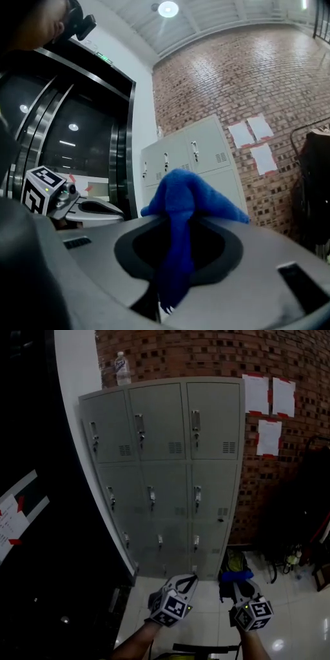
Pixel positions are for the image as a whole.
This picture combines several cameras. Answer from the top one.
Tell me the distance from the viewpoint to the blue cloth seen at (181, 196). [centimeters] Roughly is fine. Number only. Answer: 9
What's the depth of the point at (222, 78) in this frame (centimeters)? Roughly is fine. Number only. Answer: 105
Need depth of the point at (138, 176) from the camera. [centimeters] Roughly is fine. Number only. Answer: 110
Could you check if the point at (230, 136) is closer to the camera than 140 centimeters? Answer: Yes
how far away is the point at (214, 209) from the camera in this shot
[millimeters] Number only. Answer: 80
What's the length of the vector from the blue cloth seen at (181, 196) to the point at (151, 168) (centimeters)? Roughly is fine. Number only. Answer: 96
